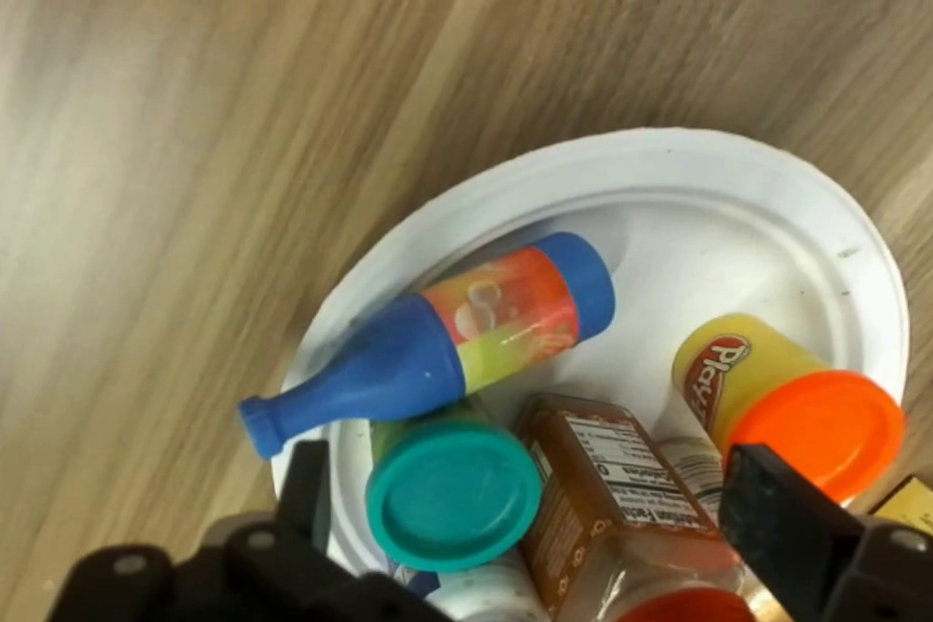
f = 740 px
Is the blue bottle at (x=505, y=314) thinner than 0.01 metres in width? Return a boolean. false
With the wrist camera held in place, toward which side should the white plate at (x=728, y=232) be moved to centre it horizontally in the image? left
camera frame: the location of the white plate at (x=728, y=232) relative to the blue bottle at (x=505, y=314), as left/right, up/down, forward/back distances? I need it in meters. Positive means right and down and forward. +0.074, -0.028, +0.028
